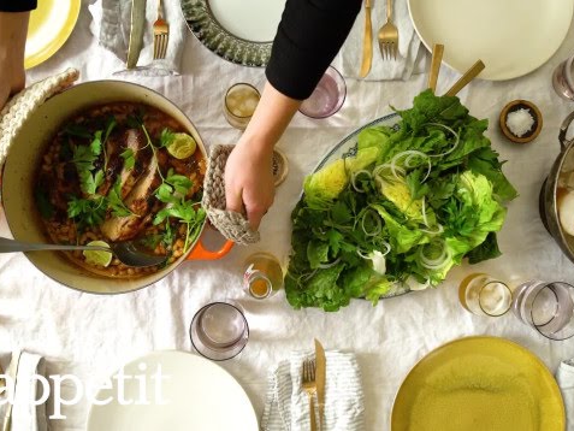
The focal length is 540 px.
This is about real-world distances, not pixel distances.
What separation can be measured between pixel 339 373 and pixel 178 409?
0.31 meters

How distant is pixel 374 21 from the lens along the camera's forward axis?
1.08 m

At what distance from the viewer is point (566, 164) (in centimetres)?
100

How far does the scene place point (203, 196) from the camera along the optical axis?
2.67ft

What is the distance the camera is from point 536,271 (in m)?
1.08

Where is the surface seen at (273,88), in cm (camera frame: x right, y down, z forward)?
(-2, -17, 72)

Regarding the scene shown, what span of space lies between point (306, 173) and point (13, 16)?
566mm

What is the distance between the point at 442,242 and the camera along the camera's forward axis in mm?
982

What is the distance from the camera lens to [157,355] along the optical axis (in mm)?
992

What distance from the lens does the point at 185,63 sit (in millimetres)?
1059

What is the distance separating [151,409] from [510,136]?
2.84ft

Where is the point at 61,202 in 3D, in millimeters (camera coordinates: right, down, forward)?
(-409, -23, 958)

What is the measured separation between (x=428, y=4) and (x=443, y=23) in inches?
1.8

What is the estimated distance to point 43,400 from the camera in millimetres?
997

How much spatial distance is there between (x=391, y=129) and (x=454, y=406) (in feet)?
1.81

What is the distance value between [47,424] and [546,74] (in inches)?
46.9

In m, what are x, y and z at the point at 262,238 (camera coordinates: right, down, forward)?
(-0.05, 0.05, 1.05)

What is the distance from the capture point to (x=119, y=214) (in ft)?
3.10
